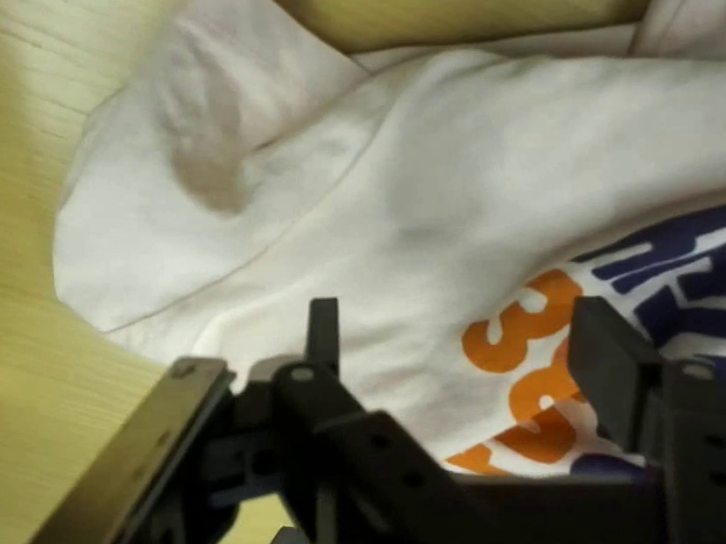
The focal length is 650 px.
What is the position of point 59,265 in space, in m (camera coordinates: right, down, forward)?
(-0.106, -0.002, 0.224)

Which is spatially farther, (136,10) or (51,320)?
(51,320)

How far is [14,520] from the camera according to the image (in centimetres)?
35.3

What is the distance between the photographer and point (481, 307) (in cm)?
20.0

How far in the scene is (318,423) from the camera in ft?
0.335

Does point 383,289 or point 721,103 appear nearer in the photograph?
point 721,103

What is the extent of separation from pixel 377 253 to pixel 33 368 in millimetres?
184

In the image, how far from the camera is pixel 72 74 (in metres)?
0.216

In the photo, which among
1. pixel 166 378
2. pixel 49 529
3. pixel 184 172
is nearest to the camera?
pixel 49 529

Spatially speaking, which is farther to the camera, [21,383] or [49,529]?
[21,383]

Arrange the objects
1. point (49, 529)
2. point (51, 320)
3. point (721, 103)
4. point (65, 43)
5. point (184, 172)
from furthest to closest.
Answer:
point (51, 320), point (65, 43), point (184, 172), point (721, 103), point (49, 529)

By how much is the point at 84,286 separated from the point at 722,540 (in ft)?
0.686

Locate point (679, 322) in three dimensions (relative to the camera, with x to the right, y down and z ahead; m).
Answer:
(0.084, 0.013, 0.173)

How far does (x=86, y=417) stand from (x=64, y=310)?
2.55 inches

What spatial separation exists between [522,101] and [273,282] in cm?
9.6

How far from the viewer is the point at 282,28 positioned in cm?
19.5

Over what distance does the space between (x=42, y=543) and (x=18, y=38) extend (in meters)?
0.185

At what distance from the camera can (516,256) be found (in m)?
0.188

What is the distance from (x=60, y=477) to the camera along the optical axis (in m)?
0.332

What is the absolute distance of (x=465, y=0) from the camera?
0.200 metres

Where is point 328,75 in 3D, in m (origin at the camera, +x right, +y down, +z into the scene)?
(-0.011, -0.061, 0.201)

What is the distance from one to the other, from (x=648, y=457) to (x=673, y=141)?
81 millimetres

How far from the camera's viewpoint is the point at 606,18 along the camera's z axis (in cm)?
20.2
